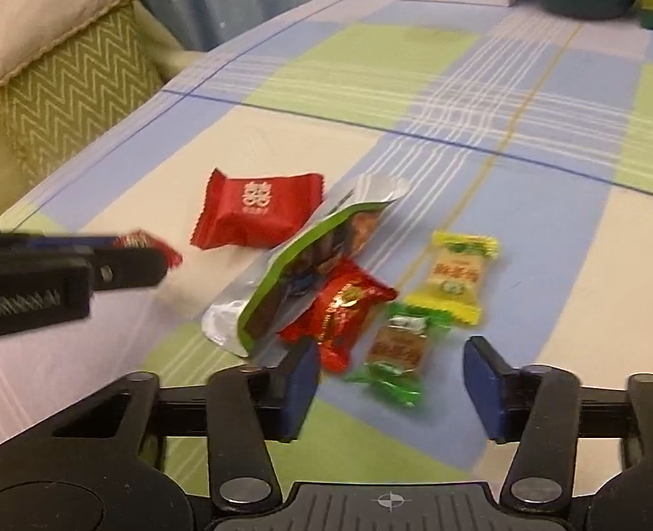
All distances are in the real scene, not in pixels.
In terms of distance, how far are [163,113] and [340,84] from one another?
170 mm

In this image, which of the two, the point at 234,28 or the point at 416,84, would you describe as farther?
the point at 234,28

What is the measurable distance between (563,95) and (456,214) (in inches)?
5.77

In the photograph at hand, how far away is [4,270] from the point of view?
0.377 ft

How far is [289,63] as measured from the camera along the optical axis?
436mm

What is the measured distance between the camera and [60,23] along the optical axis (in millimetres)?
870

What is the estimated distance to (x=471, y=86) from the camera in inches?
13.35

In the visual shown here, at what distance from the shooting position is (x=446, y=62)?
37.6 cm

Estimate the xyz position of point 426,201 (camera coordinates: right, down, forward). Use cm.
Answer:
(5.4, -3.5, 26.5)

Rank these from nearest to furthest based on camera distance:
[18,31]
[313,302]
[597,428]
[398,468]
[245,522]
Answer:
[245,522] < [597,428] < [398,468] < [313,302] < [18,31]

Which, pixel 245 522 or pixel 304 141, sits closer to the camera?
pixel 245 522

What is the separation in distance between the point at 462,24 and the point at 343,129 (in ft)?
0.68

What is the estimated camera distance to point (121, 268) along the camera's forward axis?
0.18 metres

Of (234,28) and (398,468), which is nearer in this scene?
(398,468)

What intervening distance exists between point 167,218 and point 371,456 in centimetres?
20.4

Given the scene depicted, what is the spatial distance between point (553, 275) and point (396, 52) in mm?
281

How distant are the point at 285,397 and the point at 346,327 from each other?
0.11 m

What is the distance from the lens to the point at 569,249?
0.708 ft

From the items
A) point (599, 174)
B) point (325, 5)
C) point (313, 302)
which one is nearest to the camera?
point (313, 302)

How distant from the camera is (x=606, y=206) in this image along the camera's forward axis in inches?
8.99

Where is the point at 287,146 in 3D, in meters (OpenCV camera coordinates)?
(-0.027, -0.081, 0.336)

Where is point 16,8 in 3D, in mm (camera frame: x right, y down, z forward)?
(-689, -524, 814)

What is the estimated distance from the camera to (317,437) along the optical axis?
0.18 metres
